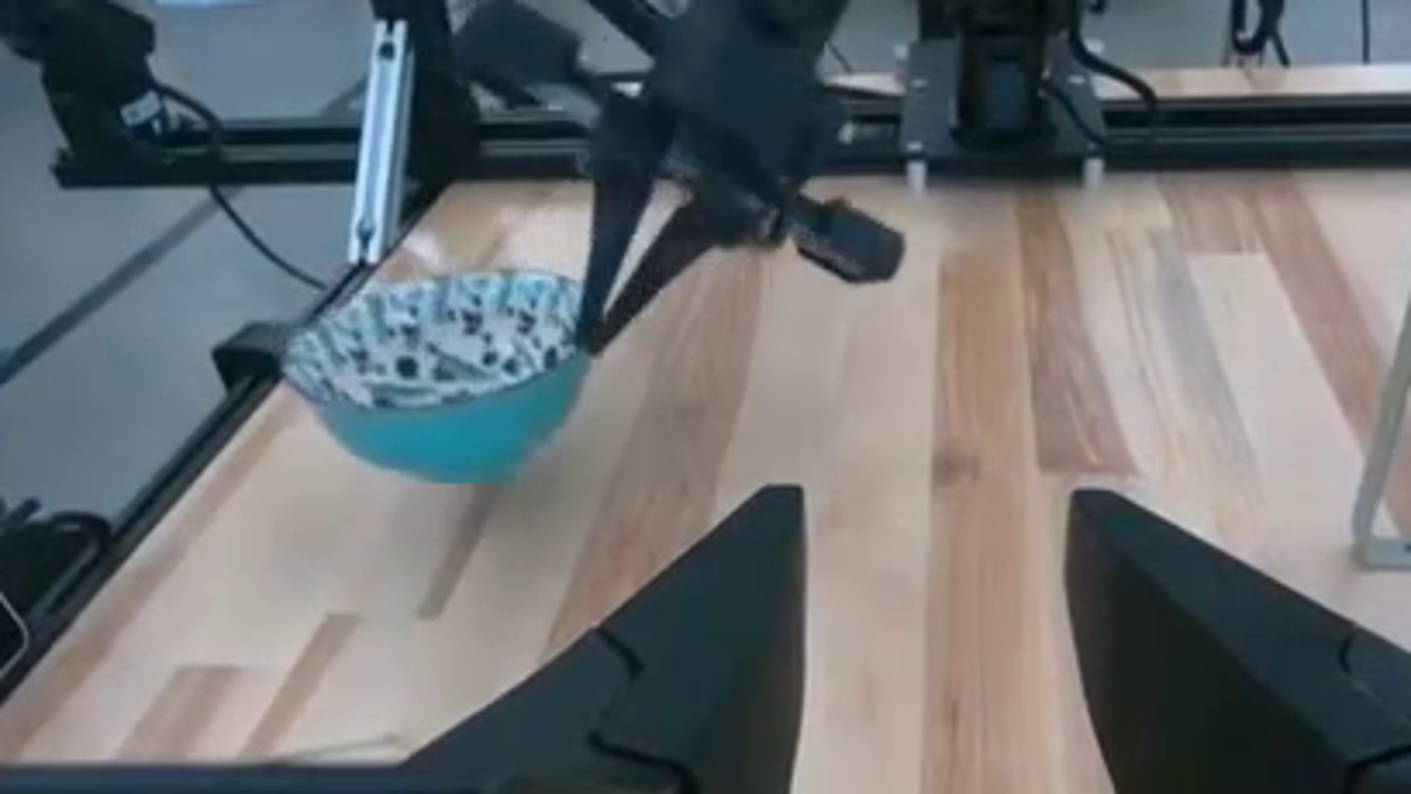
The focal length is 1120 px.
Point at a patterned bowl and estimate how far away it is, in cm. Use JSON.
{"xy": [436, 429], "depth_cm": 42.4}
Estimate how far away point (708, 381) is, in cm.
52.4
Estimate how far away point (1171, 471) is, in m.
0.453
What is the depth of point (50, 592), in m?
0.414
